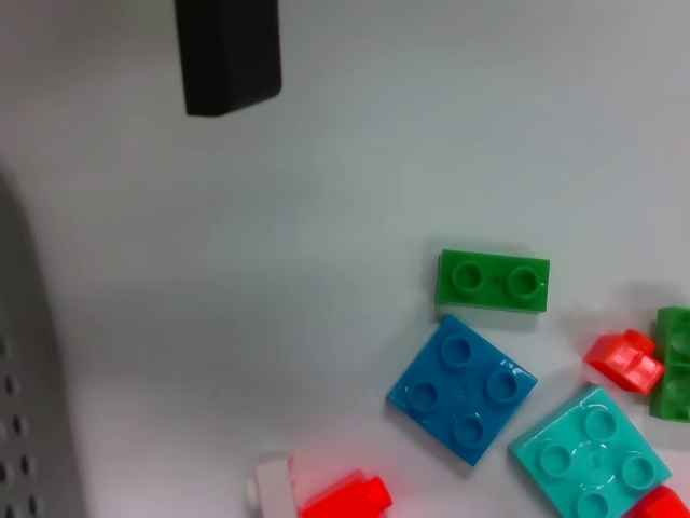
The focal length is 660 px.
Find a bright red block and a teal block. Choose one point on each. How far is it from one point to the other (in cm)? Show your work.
Bright red block: at (621, 356), depth: about 18.1 cm
Teal block: at (585, 453), depth: about 18.3 cm
Difference across the image: about 2.8 cm
Depth difference = 18.3 - 18.1 = 0.2 cm
Total distance = sqrt(difference across the image^2 + depth difference^2) = sqrt(2.8^2 + 0.2^2) = 2.8 cm
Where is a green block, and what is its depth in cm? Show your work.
Location: (509, 283)
Edges: (437, 276), (547, 286)
Size in the image = sqrt((547 - 437)^2 + (286 - 276)^2) = 110 px
Physical size: about 3.1 cm
Distance = focal length * physical size / size in the image = 660 * 3.1 / 110 = 18.6 cm
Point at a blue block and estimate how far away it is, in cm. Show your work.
Location: (460, 389)
Edges: (417, 356), (505, 422)
Size in the image = sqrt((505 - 417)^2 + (422 - 356)^2) = 110 px
Physical size: about 3.0 cm
Distance = focal length * physical size / size in the image = 660 * 3.0 / 110 = 18.0 cm
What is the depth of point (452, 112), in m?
0.21
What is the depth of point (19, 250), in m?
0.19
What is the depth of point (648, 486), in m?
0.18
